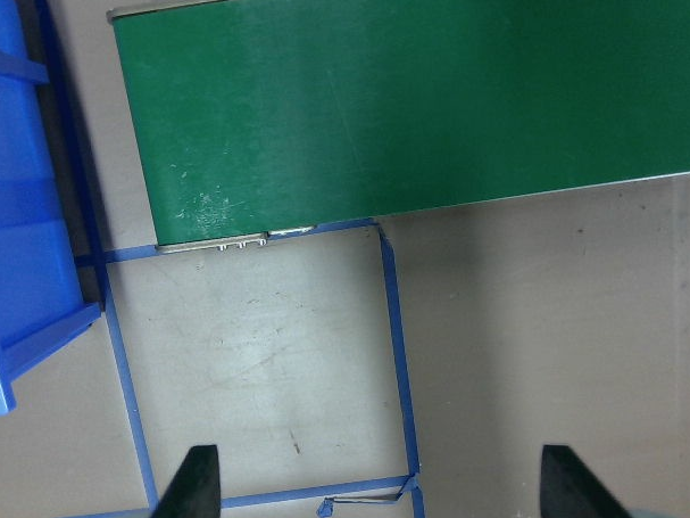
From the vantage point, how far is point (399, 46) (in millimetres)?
350

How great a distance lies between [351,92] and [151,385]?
302 millimetres

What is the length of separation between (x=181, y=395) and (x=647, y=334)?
0.410 metres

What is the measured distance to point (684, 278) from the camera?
447mm

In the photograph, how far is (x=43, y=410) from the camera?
0.466m

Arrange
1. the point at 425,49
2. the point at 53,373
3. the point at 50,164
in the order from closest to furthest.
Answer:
the point at 425,49 < the point at 50,164 < the point at 53,373

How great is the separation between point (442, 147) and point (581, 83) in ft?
0.327

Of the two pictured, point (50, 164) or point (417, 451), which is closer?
point (50, 164)

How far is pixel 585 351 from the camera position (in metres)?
0.457

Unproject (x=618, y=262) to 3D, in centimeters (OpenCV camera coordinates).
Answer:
(23.1, 0.3, 44.4)

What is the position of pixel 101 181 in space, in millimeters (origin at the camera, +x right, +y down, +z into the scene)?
(-198, -63, 431)

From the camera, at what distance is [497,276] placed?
17.55 inches

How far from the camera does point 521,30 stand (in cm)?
34.8

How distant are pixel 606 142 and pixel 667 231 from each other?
137 mm

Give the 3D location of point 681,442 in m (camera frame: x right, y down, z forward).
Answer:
(0.304, 0.165, 0.473)

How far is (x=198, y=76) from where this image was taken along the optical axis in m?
0.351

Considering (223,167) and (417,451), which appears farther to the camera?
(417,451)

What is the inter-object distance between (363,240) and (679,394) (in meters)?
0.313

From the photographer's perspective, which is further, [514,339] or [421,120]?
[514,339]

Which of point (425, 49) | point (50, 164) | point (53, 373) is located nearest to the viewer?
point (425, 49)

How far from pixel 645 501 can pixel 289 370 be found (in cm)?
35.0

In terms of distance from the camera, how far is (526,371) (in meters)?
0.461

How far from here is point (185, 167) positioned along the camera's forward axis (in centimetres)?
36.1
